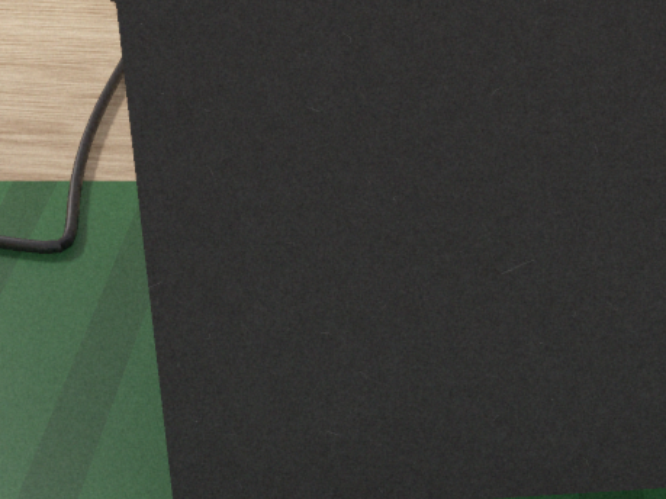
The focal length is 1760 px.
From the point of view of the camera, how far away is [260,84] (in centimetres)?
45.6

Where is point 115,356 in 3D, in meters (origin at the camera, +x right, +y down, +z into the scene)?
(-0.075, 0.037, 0.603)

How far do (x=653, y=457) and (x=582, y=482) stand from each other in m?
0.02

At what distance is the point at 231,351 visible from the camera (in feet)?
1.62

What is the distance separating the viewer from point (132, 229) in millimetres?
684

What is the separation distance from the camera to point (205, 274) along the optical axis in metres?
0.48

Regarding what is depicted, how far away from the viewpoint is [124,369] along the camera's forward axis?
59.6 centimetres

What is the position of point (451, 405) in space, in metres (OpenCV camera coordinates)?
(0.034, 0.045, 0.506)

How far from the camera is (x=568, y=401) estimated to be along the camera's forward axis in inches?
19.95

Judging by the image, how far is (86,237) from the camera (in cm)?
68.1

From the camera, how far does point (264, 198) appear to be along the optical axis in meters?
0.47

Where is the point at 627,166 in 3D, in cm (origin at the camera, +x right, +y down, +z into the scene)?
(7.9, -2.2, 47.1)

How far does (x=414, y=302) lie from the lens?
1.604ft
